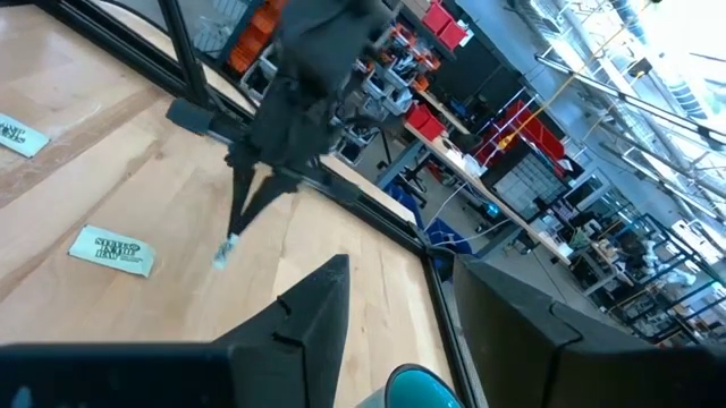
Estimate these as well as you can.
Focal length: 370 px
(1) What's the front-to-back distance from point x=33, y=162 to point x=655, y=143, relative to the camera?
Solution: Approximately 441.5 centimeters.
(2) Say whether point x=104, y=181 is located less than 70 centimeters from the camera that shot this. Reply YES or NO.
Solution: YES
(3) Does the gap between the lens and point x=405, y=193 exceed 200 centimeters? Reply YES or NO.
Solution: YES
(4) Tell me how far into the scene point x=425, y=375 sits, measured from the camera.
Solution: Estimated at 33.6 centimeters.
